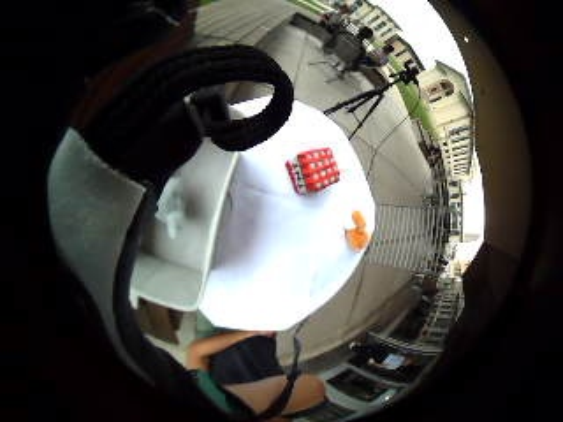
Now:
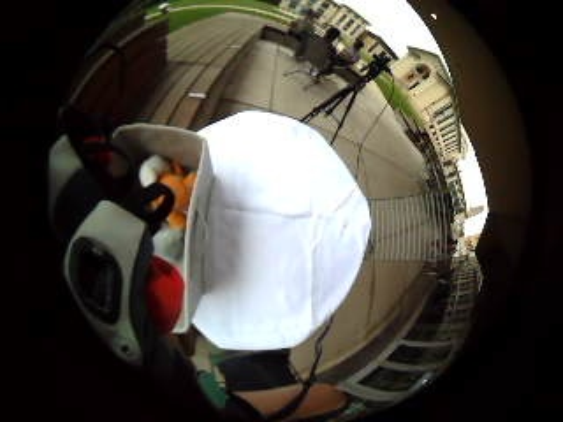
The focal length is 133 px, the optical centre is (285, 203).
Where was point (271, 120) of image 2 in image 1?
[299, 109]
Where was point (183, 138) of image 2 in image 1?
moved
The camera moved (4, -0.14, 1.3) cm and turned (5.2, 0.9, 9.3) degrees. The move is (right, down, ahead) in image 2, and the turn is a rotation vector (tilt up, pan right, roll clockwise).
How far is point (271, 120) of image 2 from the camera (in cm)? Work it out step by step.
Match in image 1: (299, 109)
Lens distortion: too large to triangulate
Estimated depth ≈ 50.3 cm
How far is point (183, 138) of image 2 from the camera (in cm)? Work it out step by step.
Match in image 1: it moved, so can't triangulate
Estimated depth ≈ 22.4 cm
